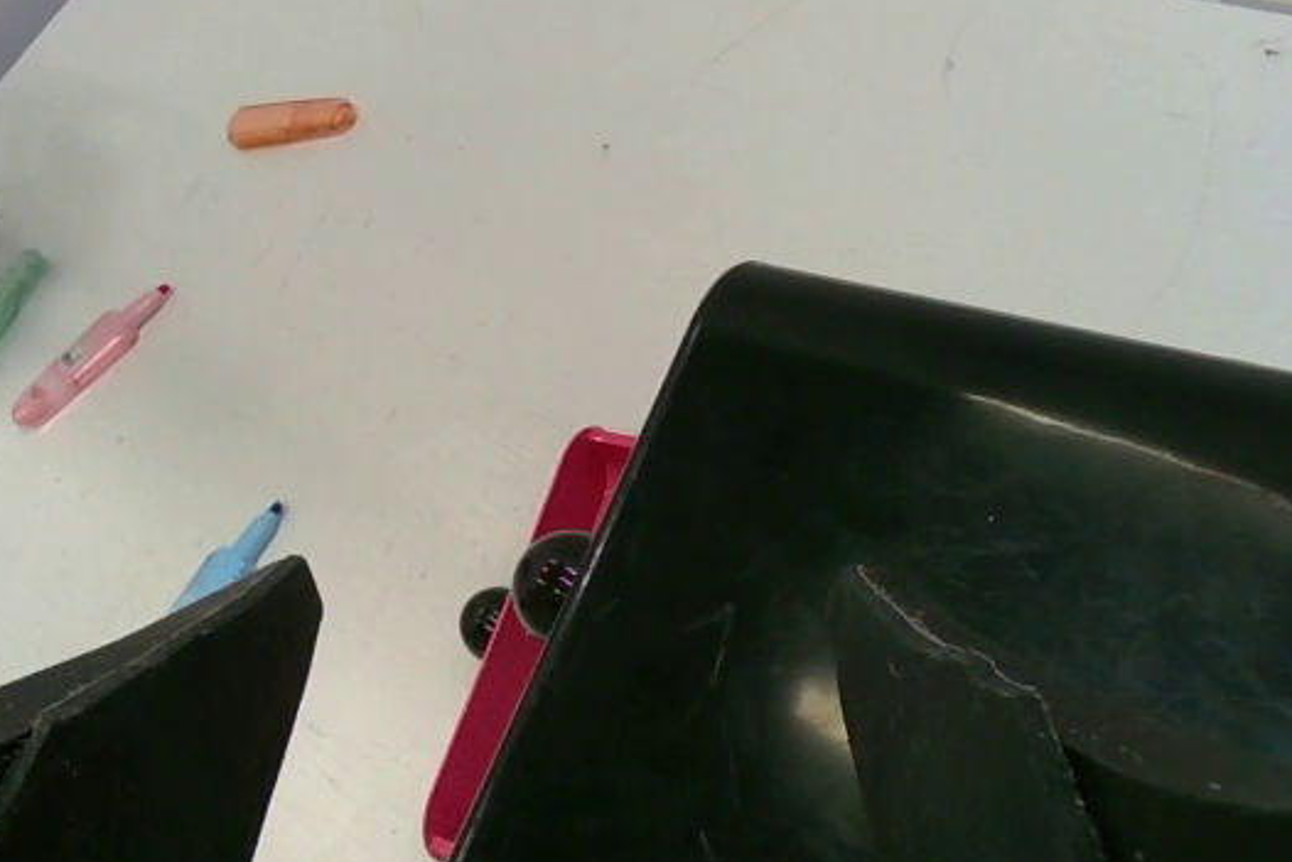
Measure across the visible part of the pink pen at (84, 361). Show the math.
Physical size ≈ 11.7 cm
Opposite edges: (19, 424), (165, 285)
Apparent size = sqrt((165 - 19)^2 + (424 - 285)^2) = 202 px
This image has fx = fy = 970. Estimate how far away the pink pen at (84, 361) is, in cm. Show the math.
Distance = focal length * physical size / apparent size = 970 * 11.7 / 202 = 56.2 cm
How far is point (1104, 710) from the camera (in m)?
0.091
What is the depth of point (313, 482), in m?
0.479
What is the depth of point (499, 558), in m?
0.432
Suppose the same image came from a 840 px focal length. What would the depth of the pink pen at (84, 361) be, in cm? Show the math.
Distance = focal length * physical size / apparent size = 840 * 11.7 / 202 = 48.7 cm
